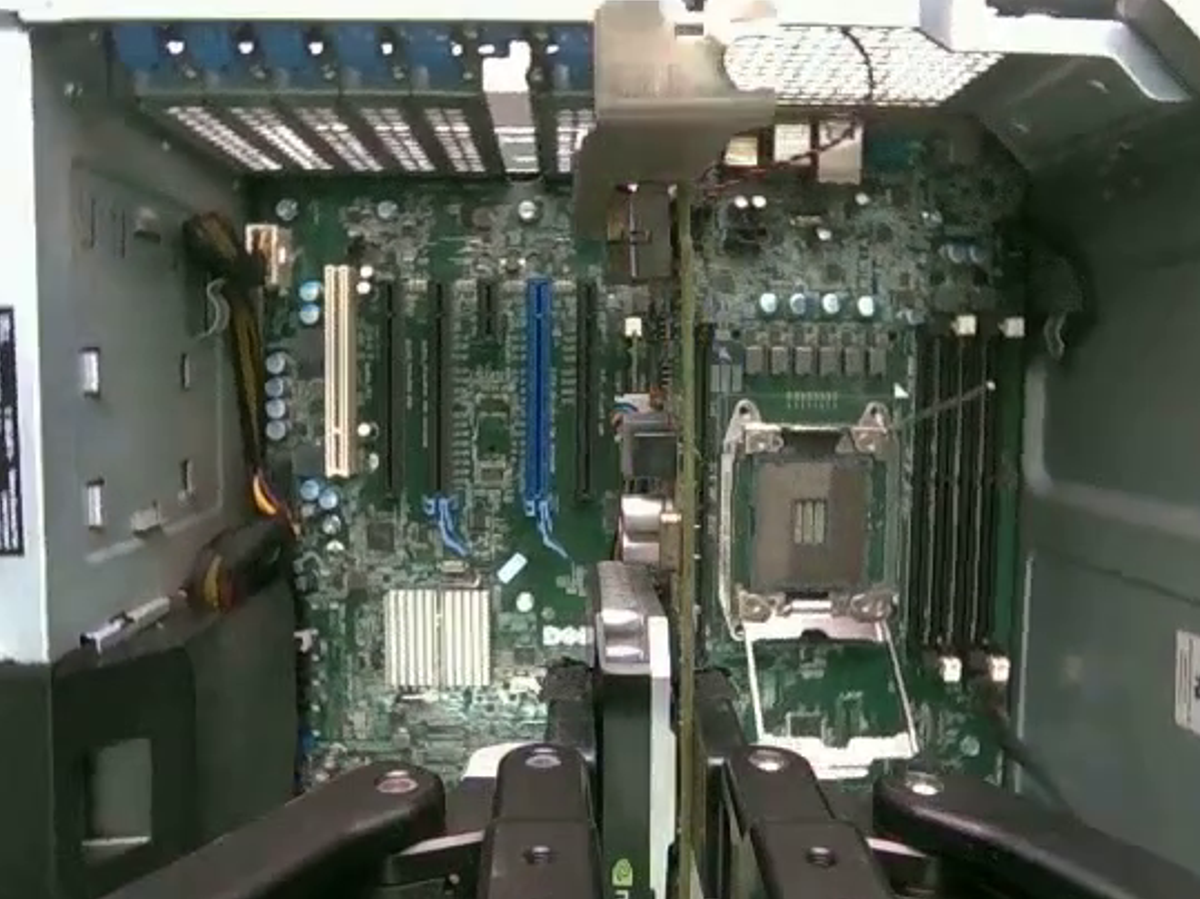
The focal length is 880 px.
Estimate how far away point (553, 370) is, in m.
0.369
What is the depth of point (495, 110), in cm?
27.5
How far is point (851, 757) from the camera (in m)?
0.329
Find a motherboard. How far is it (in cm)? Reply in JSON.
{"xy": [482, 386], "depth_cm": 37.0}
